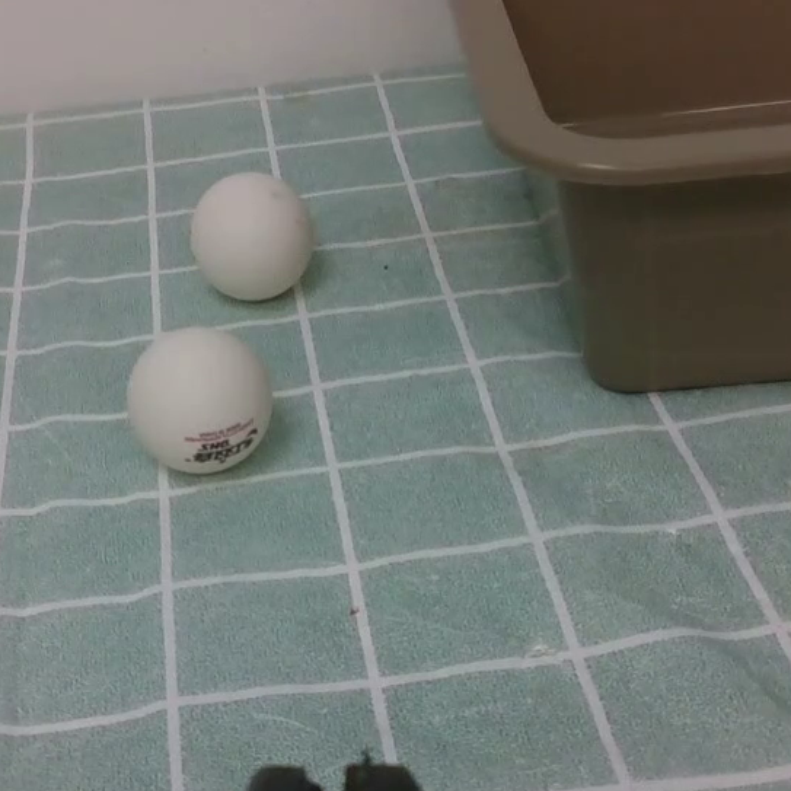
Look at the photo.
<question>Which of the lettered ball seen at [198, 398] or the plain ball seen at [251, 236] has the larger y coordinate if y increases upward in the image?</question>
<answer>the plain ball</answer>
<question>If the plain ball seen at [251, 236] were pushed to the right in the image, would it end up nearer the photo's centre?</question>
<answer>yes</answer>
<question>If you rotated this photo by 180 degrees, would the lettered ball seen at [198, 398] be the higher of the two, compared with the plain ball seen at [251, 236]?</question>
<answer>yes</answer>
